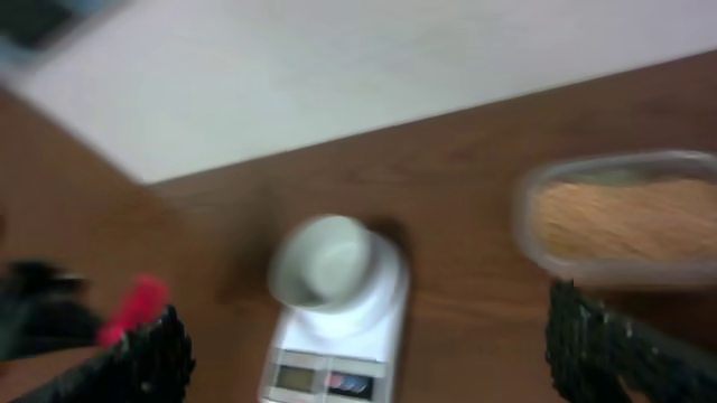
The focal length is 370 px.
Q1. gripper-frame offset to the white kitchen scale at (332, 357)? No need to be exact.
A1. left by 3cm / down by 26cm / forward by 22cm

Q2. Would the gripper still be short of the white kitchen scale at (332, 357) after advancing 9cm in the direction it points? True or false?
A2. true

